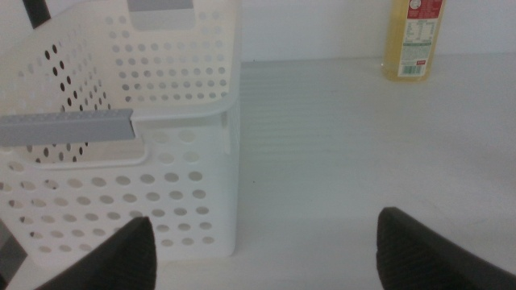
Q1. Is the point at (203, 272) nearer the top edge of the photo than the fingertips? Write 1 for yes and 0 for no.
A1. 0

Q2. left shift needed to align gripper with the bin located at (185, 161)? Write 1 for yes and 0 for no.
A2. 1

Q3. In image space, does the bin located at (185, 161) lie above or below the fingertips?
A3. above

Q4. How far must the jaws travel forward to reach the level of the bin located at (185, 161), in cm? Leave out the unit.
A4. 10.2

